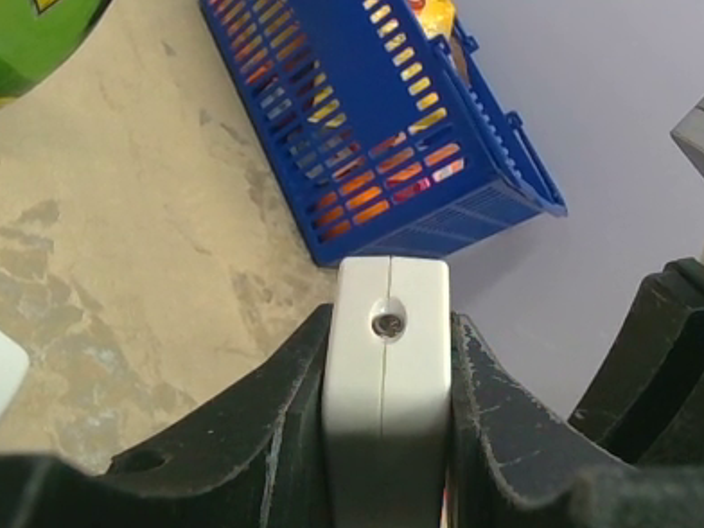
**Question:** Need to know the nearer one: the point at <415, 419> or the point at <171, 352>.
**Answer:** The point at <415, 419>

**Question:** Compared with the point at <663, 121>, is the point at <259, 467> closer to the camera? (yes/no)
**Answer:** Yes

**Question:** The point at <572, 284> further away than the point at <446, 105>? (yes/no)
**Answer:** Yes

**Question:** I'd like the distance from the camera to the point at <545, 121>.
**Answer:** 85.1 centimeters

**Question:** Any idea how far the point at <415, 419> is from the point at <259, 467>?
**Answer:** 3.9 centimeters

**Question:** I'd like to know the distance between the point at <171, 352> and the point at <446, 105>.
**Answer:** 30.1 centimeters

